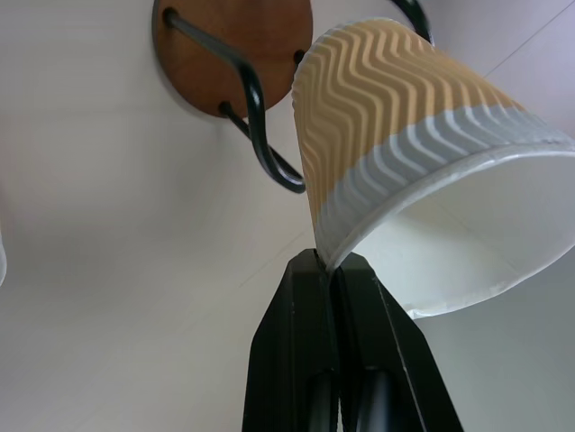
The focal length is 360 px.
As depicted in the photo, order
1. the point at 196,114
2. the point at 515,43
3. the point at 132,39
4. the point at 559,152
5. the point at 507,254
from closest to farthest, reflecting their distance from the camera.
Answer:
the point at 559,152, the point at 507,254, the point at 132,39, the point at 196,114, the point at 515,43

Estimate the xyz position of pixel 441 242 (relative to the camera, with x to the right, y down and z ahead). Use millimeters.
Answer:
(54, 9, 124)

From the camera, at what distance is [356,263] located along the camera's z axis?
0.079 meters

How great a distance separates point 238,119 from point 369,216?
7.91 inches

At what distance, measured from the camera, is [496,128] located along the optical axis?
66 mm

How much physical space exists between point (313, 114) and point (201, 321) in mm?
367

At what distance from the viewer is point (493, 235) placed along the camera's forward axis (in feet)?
0.377

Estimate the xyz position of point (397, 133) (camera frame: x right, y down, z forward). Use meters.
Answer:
(0.022, -0.017, 0.071)

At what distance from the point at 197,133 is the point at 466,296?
0.214 m

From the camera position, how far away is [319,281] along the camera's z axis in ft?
0.238

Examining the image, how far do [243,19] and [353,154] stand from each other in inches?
7.62

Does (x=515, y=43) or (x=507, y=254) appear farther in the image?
(x=515, y=43)

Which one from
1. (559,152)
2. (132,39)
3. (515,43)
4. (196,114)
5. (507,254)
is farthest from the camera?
(515,43)

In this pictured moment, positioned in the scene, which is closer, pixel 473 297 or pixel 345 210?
pixel 345 210

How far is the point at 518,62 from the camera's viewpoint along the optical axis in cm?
44.0

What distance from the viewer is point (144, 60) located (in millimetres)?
217

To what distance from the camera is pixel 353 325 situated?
64 mm

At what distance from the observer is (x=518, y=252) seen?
0.110 m

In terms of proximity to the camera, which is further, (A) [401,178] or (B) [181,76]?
(B) [181,76]

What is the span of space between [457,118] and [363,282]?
3.7 centimetres

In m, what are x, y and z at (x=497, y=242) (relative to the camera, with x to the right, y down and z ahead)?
(0.068, 0.008, 0.114)

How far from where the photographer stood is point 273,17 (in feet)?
0.771
